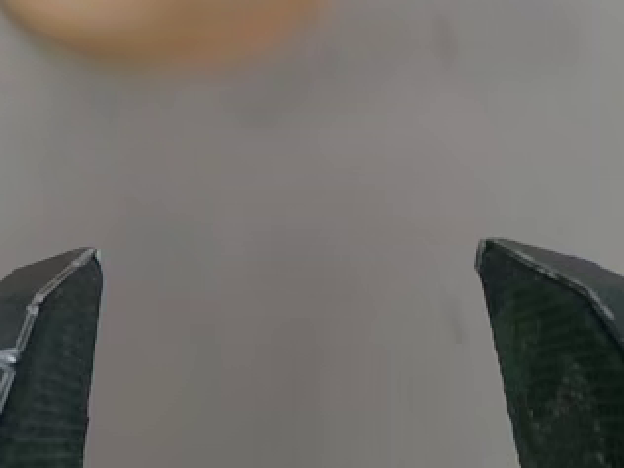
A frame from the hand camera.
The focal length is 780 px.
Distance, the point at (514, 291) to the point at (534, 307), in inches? Around 0.2 in.
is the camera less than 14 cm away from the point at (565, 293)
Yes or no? yes
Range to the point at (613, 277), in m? Maybe 0.083 m.
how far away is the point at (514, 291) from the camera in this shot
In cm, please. Depth: 9.6 cm.
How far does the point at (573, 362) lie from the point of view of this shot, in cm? It's about 8.1 cm away.
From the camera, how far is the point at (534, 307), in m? The depth is 0.090 m.
